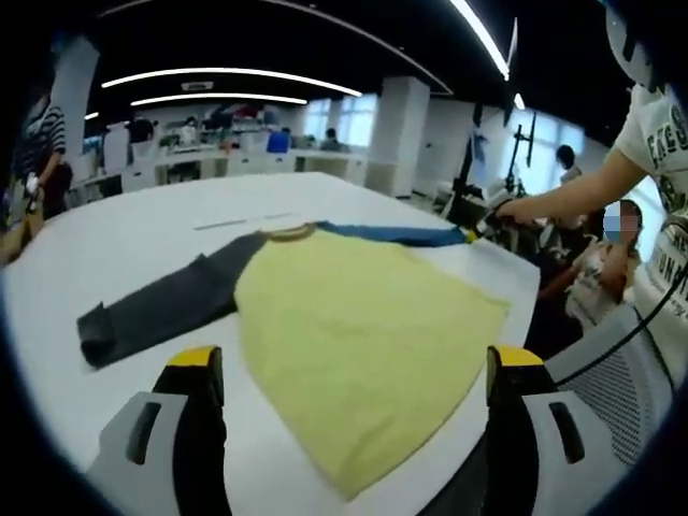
Could you estimate how far pixel x=234, y=203 is from the camera (cm)? Return JSON.

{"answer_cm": 59.1}

Work out which of pixel x=333, y=221 and pixel x=373, y=429 is closer to the camera. Return JSON.

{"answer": "pixel x=373, y=429"}

Looking at this photo, what's the depth of pixel x=217, y=228 (cm)? Return JSON.

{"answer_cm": 43.5}

Nearer to camera: pixel x=388, y=393, or pixel x=456, y=147? Return JSON.

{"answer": "pixel x=388, y=393"}

Work out how far pixel x=388, y=393 is from pixel x=373, y=429. Give it in cm. Return JSON.

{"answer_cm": 4.1}

